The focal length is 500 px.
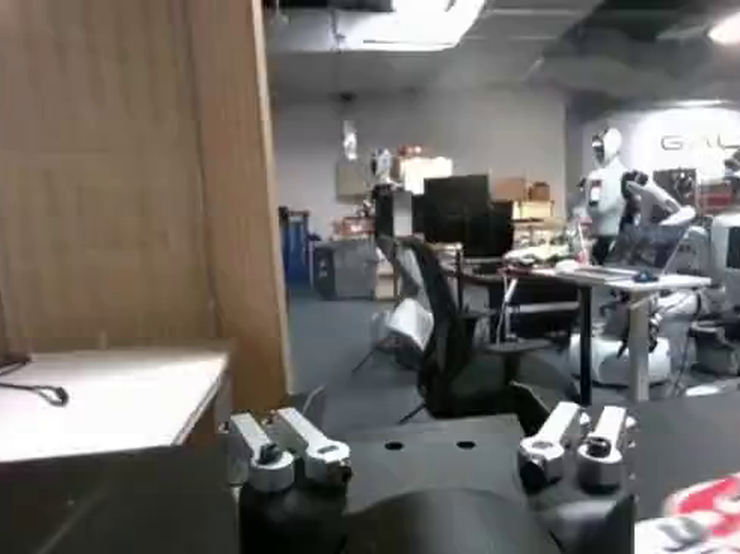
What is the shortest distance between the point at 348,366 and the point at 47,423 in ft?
10.098

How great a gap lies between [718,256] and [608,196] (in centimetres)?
105.6

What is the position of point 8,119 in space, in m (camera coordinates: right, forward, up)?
(-0.876, 1.248, 0.382)

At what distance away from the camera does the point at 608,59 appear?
6.407m

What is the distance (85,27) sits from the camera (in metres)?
1.264

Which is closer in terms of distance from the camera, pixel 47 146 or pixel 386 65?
pixel 47 146

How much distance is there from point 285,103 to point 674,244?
6.061 m

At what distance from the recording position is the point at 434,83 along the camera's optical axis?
674.8 centimetres

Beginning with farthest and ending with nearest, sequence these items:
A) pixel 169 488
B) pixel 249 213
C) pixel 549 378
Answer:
pixel 549 378 > pixel 249 213 > pixel 169 488

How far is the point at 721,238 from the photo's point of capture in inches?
74.08

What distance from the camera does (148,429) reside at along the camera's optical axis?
2.359ft

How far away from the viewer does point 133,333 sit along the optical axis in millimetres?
1382

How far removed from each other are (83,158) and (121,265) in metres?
0.286

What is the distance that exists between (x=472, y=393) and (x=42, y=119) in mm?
1447

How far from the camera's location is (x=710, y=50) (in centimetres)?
610.5

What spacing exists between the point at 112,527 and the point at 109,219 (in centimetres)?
105.2

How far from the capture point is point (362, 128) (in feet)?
22.636

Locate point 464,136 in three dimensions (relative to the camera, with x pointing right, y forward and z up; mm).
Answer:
(1316, 6780, 1938)

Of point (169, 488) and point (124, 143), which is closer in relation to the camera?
point (169, 488)

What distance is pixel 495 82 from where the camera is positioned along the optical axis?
262.58 inches

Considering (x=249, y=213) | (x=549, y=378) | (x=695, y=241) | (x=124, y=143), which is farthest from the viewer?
(x=695, y=241)

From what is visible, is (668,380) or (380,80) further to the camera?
(380,80)

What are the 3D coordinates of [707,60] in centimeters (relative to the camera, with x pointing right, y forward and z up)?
(434.9, 613.1, 278.4)
